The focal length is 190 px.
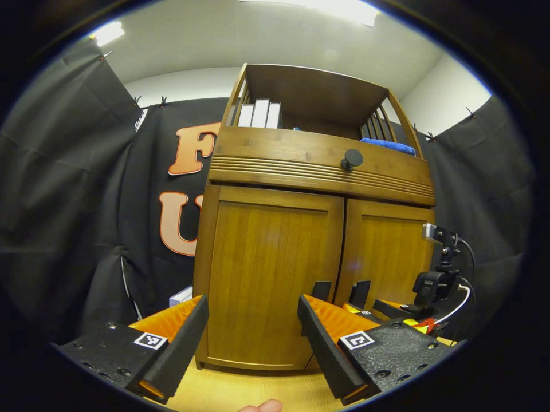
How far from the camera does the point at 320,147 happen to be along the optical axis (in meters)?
0.349

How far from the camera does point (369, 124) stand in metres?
0.653

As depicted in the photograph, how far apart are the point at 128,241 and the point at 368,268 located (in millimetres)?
956

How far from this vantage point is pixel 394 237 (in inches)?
12.30

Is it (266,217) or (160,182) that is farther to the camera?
(160,182)

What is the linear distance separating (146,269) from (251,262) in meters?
0.768

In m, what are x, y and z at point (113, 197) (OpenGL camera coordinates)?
(-0.753, 0.051, -0.615)

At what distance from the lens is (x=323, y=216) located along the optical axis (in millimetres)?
325

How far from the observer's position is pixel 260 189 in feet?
1.074

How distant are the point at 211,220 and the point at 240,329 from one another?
0.848 ft

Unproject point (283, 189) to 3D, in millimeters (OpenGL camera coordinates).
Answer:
(16, 34, -334)

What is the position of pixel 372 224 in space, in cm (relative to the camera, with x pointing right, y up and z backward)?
(19.1, -3.8, -32.1)

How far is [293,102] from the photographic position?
664mm

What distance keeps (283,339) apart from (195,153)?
0.819m

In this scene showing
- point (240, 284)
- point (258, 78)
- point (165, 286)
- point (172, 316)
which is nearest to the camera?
point (172, 316)

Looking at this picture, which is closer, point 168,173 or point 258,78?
point 258,78

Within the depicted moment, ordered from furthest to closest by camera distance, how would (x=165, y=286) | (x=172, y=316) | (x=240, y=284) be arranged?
(x=165, y=286), (x=240, y=284), (x=172, y=316)

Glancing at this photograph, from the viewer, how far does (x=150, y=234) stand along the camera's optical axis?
2.393 ft

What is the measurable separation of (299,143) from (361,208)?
0.620 ft

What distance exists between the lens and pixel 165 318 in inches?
3.30

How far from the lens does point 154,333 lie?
0.062 meters

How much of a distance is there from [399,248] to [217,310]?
388 millimetres
